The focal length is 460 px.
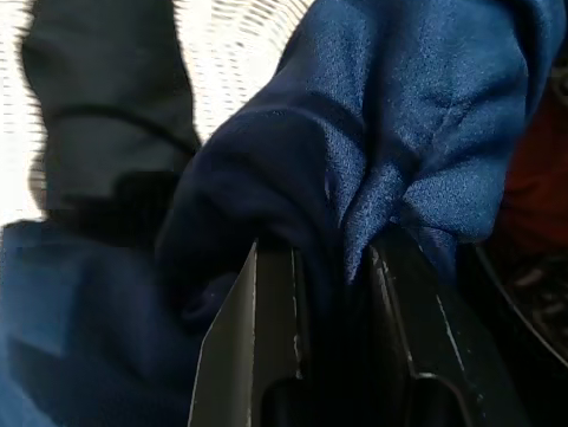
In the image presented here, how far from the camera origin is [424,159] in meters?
0.103

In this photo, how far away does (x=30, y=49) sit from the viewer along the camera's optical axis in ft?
0.738

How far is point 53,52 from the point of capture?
219 millimetres

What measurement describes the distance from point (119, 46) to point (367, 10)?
160mm

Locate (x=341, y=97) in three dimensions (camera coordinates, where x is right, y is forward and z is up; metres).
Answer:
(0.013, 0.103, 0.026)

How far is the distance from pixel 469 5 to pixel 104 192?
17.5 centimetres

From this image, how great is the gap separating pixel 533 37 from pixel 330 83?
4.9 centimetres

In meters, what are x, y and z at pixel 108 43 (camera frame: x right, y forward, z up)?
(-0.086, 0.221, 0.083)

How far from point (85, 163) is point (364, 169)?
15.9 cm

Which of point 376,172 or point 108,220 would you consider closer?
point 376,172

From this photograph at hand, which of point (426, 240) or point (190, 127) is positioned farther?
point (190, 127)

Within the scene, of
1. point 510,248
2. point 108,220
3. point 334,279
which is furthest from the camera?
point 510,248

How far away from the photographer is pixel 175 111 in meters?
0.239

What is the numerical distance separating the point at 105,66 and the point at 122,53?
1.1 centimetres

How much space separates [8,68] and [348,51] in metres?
0.218

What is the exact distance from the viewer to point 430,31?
0.099 metres

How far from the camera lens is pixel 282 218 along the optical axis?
0.324 ft

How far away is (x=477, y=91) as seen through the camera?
0.101m

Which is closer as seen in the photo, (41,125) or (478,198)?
(478,198)

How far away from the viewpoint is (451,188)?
103mm

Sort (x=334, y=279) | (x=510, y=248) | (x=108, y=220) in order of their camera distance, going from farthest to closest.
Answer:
(x=510, y=248)
(x=108, y=220)
(x=334, y=279)

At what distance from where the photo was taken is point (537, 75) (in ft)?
0.354

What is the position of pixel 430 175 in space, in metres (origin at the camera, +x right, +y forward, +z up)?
(0.033, 0.104, 0.009)
